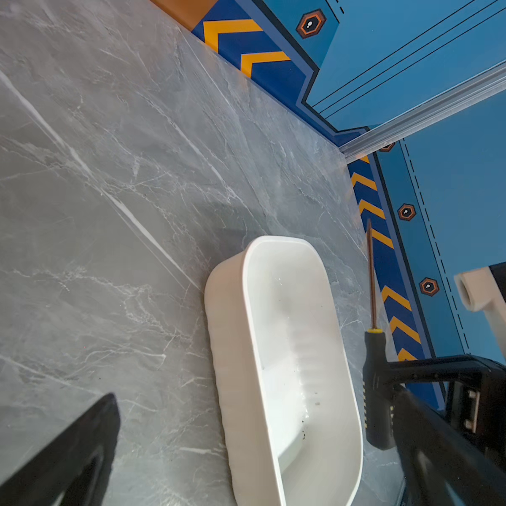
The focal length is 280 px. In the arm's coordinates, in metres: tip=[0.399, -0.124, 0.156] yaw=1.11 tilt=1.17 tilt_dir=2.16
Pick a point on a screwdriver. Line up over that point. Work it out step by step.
Screwdriver: at (376, 401)
Spot straight below the gripper: (78, 407)
Gap right in the picture ≈ 0.199 m
Gap up in the picture ≈ 0.001 m
Picture right, in the arm's axes = (cos(yaw), sin(yaw)) = (cos(1.11), sin(1.11)) = (0.445, 0.896)
Picture up, in the arm's axes = (-sin(yaw), cos(yaw)) = (-0.896, 0.445)
Move = gap right × picture right + gap up × picture up = 0.199 × (0.445, 0.896) + 0.001 × (-0.896, 0.445) = (0.088, 0.179) m
New position = tip + move = (0.399, -0.124) + (0.088, 0.179) = (0.487, 0.055) m
Length of the move = √(0.088² + 0.179²) = 0.199 m
Lined up before the move (within 0.02 m)? 0.199 ≥ 0.02, so no
